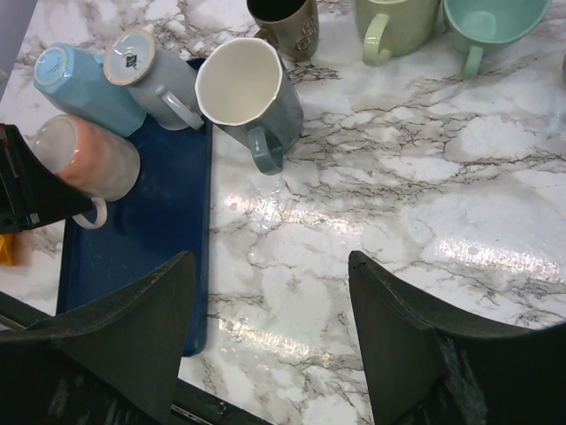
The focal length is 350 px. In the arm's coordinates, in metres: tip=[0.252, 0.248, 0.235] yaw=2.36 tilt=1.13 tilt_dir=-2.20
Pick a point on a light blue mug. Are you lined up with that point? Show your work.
Light blue mug: pixel (69, 77)
Going straight down, the gripper lands at: (346, 280)
Gap right in the picture ≈ -0.266 m
Gap up in the picture ≈ 0.213 m
Picture right, in the arm's axes = (cos(yaw), sin(yaw)) = (cos(2.36), sin(2.36)) = (-0.710, 0.704)
Picture up, in the arm's axes = (-sin(yaw), cos(yaw)) = (-0.704, -0.710)
Move = gap right × picture right + gap up × picture up = -0.266 × (-0.710, 0.704) + 0.213 × (-0.704, -0.710) = (0.039, -0.338) m
Target = tip + move = (0.252, 0.248) + (0.039, -0.338) = (0.291, -0.090) m
Distance to move = √(0.039² + (-0.338)²) = 0.340 m
Lined up (within 0.02 m)? 0.340 ≥ 0.02, so no
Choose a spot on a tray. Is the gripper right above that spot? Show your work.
Tray: pixel (157, 221)
Going straight down, the gripper lands at: (346, 280)
Gap right in the picture ≈ -0.229 m
Gap up in the picture ≈ 0.076 m
Picture right, in the arm's axes = (cos(yaw), sin(yaw)) = (cos(2.36), sin(2.36)) = (-0.710, 0.704)
Picture up, in the arm's axes = (-sin(yaw), cos(yaw)) = (-0.704, -0.710)
Move = gap right × picture right + gap up × picture up = -0.229 × (-0.710, 0.704) + 0.076 × (-0.704, -0.710) = (0.109, -0.215) m
Target = tip + move = (0.252, 0.248) + (0.109, -0.215) = (0.361, 0.033) m
Distance to move = √(0.109² + (-0.215)²) = 0.241 m
Lined up (within 0.02 m)? 0.241 ≥ 0.02, so no
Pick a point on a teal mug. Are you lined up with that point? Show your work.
Teal mug: pixel (482, 27)
Going straight down, the gripper lands at: (346, 280)
Gap right in the picture ≈ 0.153 m
Gap up in the picture ≈ 0.248 m
Picture right, in the arm's axes = (cos(yaw), sin(yaw)) = (cos(2.36), sin(2.36)) = (-0.710, 0.704)
Picture up, in the arm's axes = (-sin(yaw), cos(yaw)) = (-0.704, -0.710)
Move = gap right × picture right + gap up × picture up = 0.153 × (-0.710, 0.704) + 0.248 × (-0.704, -0.710) = (-0.283, -0.068) m
Target = tip + move = (0.252, 0.248) + (-0.283, -0.068) = (-0.031, 0.180) m
Distance to move = √((-0.283)² + (-0.068)²) = 0.291 m
Lined up (within 0.02 m)? 0.291 ≥ 0.02, so no
